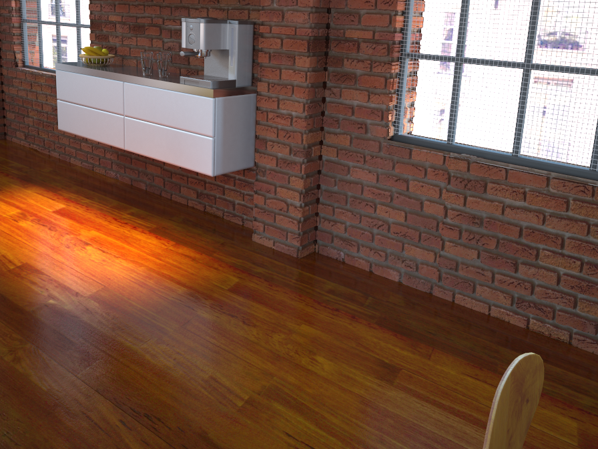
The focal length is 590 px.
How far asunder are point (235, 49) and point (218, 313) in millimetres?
1428

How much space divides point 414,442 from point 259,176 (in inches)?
67.8

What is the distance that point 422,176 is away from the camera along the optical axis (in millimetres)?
2747

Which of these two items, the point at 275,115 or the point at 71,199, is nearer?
the point at 275,115

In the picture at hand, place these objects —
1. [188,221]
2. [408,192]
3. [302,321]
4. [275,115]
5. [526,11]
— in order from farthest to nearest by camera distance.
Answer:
[526,11]
[188,221]
[275,115]
[408,192]
[302,321]

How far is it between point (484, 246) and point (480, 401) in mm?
743

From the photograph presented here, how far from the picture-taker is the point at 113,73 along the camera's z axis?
3.55m

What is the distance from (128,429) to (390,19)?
6.53 ft

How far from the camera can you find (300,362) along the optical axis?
2.30 metres

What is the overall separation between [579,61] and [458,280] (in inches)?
168

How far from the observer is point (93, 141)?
177 inches

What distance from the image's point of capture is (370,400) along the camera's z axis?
2107 mm

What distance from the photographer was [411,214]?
284cm

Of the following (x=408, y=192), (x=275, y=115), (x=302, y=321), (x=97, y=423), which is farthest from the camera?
(x=275, y=115)

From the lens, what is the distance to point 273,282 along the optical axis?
291 cm

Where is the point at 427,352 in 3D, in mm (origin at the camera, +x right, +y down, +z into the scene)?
(505, 497, 2406)

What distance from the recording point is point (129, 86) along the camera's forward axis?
11.4ft

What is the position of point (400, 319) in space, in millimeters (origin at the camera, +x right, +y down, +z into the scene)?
(440, 406, 2642)

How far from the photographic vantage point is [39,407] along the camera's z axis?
1984 mm

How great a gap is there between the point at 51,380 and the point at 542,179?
201cm

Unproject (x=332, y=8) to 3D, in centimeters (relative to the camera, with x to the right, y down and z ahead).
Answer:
(17, -108, 284)

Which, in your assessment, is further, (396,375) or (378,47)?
(378,47)

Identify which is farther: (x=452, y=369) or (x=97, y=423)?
(x=452, y=369)
